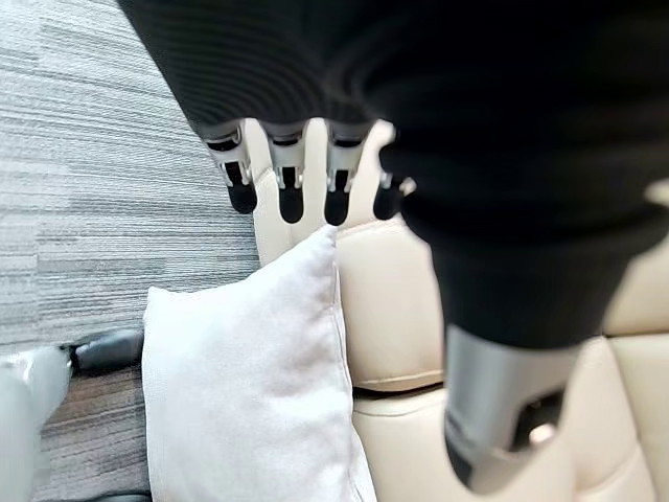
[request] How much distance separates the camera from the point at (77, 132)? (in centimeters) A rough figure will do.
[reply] 60 cm
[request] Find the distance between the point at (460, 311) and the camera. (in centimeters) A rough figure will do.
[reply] 7 cm
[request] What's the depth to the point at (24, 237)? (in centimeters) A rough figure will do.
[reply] 52 cm
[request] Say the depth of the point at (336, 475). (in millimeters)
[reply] 317 mm
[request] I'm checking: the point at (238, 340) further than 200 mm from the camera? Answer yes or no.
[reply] yes
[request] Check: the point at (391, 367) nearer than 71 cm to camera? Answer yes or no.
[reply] yes
